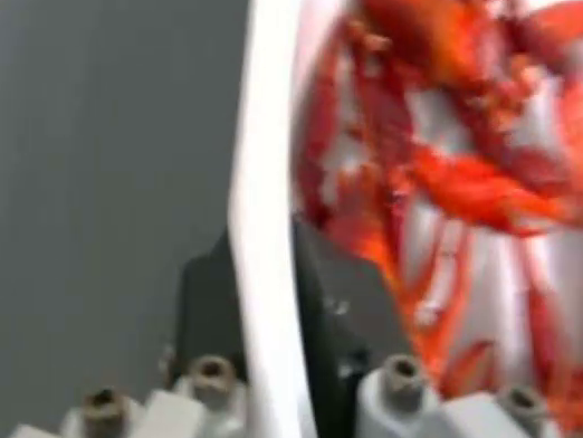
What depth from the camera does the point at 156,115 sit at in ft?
0.570

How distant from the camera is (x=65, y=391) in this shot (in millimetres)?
143

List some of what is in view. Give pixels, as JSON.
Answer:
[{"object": "shells", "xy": [471, 151]}]

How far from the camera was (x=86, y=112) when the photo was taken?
0.166 m

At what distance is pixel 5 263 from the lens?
0.479 feet

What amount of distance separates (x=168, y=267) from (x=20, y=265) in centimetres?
4.3

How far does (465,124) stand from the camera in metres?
0.189

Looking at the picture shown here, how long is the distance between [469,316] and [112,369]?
0.115m

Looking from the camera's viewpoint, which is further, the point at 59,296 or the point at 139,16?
the point at 139,16

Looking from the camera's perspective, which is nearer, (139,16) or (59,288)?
(59,288)

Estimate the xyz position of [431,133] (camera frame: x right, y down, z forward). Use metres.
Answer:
(0.045, -0.021, 0.185)

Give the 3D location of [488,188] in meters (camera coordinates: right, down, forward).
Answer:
(0.063, -0.007, 0.184)

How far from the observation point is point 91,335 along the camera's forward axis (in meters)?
0.149

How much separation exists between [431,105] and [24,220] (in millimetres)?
132

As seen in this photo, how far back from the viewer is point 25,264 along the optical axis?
5.82 inches

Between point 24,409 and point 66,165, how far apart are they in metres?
0.055

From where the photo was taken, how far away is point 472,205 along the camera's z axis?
0.185 meters
